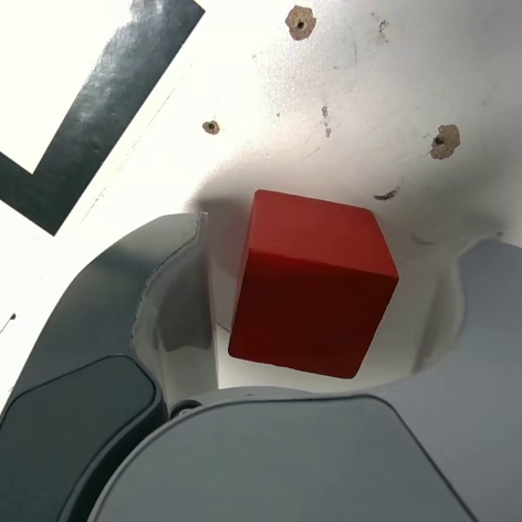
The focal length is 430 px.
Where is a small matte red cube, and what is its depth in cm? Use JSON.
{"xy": [311, 285], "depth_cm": 11.5}
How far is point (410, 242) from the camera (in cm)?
14.8
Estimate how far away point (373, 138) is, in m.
0.132
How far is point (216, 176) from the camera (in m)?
0.146
